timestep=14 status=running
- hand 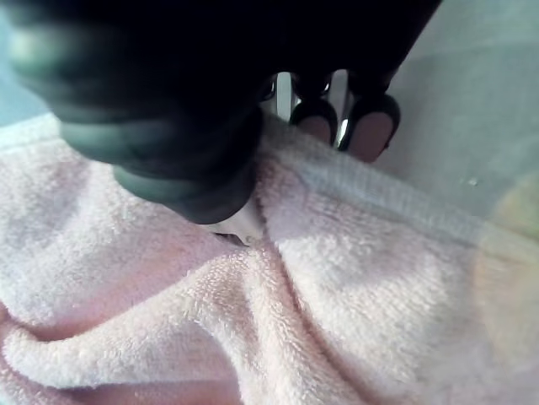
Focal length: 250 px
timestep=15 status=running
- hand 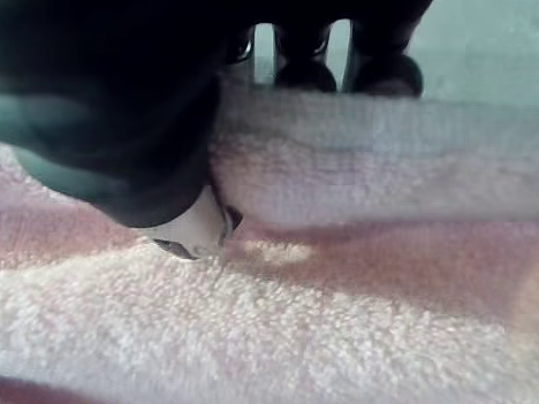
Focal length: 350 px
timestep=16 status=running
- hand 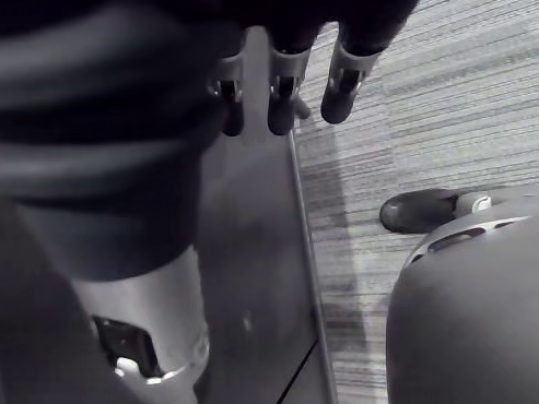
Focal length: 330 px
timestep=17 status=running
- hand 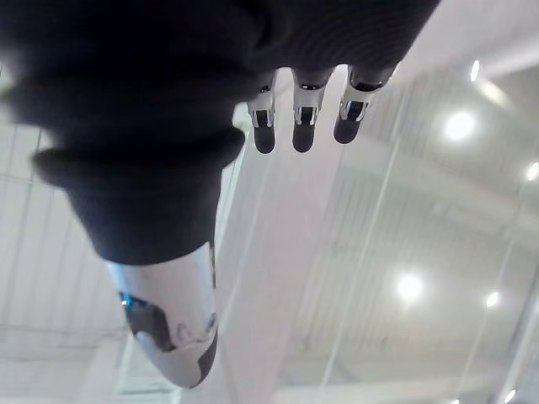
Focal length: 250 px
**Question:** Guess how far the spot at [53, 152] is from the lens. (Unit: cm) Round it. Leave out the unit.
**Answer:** 5

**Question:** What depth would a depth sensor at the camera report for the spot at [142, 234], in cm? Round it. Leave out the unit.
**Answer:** 7

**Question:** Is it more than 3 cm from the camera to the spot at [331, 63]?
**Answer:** yes

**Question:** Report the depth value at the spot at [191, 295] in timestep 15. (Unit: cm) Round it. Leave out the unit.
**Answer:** 10

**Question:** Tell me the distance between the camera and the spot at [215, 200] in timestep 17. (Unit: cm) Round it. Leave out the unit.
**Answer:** 7

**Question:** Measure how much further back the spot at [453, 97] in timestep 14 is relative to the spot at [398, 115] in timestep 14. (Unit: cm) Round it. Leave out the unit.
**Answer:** 5

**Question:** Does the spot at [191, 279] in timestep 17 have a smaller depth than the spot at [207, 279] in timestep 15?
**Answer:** yes

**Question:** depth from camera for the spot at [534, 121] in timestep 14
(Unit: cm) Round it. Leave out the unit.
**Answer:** 15

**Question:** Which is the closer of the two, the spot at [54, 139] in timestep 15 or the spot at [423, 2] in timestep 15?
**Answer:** spot at [54, 139] in timestep 15

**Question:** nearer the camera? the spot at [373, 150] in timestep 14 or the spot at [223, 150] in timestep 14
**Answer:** spot at [223, 150] in timestep 14

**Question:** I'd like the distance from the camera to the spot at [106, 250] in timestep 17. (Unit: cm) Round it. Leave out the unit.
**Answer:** 7

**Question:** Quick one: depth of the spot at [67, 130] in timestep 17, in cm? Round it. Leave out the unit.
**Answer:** 5

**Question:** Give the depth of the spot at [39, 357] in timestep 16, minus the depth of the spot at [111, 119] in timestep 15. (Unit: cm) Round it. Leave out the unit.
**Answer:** 5

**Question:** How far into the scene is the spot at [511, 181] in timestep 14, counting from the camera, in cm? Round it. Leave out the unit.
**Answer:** 16

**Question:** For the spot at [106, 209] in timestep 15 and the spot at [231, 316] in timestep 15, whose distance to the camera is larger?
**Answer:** spot at [231, 316] in timestep 15

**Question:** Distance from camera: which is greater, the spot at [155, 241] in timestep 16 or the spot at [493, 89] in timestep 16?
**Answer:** spot at [493, 89] in timestep 16

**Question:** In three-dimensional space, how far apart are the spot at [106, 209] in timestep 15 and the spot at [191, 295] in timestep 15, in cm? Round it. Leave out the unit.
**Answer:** 4

